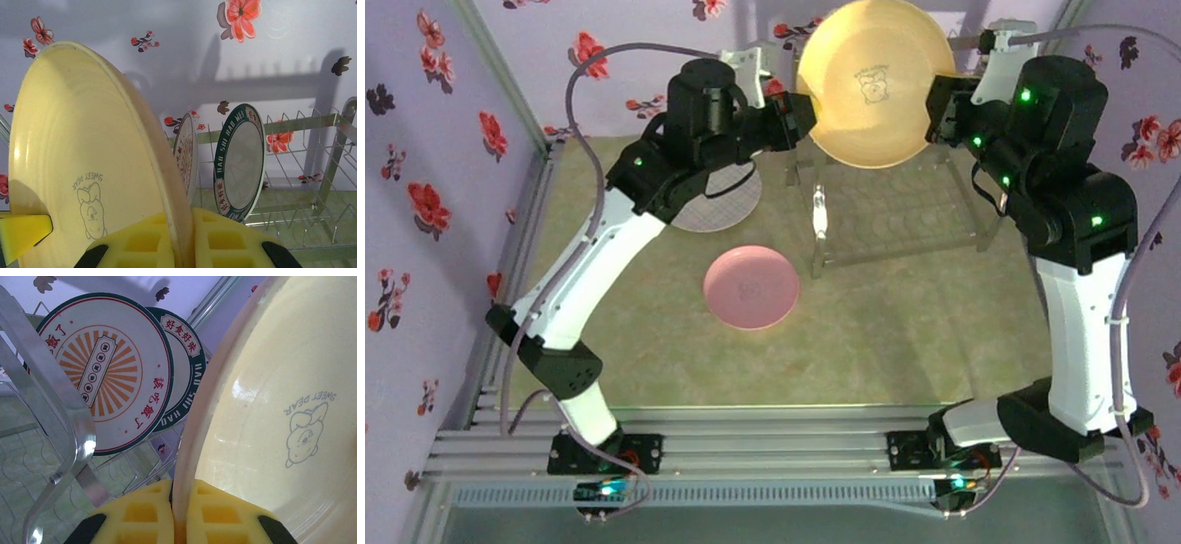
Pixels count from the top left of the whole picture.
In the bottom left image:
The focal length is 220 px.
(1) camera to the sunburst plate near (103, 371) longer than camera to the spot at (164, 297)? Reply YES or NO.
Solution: NO
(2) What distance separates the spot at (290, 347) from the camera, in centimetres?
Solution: 10.1 cm
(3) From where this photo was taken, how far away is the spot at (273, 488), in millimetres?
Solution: 136 mm
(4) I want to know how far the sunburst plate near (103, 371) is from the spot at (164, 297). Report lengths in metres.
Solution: 0.415 m
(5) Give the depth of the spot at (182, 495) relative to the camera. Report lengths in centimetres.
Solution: 6.9 cm
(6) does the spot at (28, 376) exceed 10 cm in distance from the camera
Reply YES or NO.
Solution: YES
